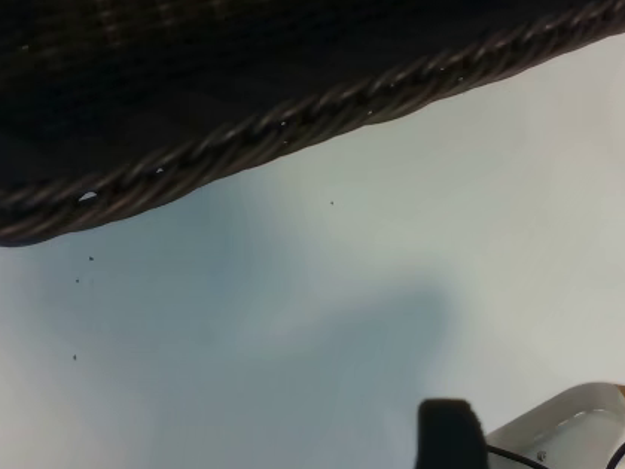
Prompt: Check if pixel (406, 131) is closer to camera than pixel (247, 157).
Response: No

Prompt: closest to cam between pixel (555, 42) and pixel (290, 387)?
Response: That would be pixel (555, 42).

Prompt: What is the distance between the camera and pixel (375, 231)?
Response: It's about 360 mm away.

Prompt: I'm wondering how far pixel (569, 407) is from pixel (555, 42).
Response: It comes to 210 mm.

